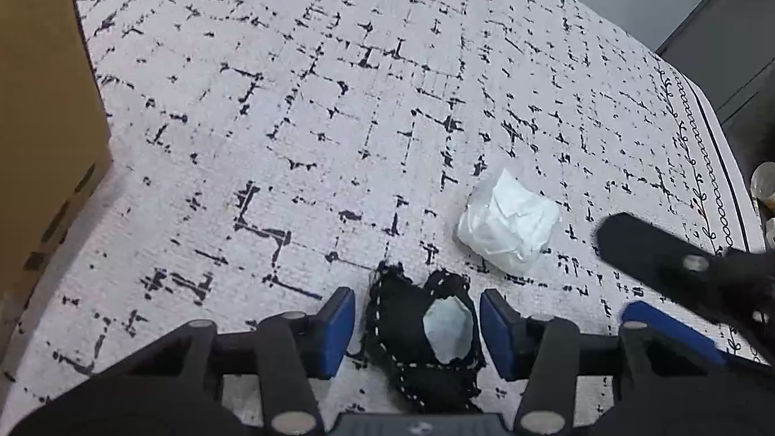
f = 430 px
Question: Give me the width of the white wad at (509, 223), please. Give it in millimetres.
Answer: 43 mm

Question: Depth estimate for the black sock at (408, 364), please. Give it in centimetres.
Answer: 14.4 cm

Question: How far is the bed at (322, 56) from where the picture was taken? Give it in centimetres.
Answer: 23.4 cm

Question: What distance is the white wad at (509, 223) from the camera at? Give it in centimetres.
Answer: 18.9 cm

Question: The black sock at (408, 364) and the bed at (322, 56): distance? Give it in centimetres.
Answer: 17.6 cm

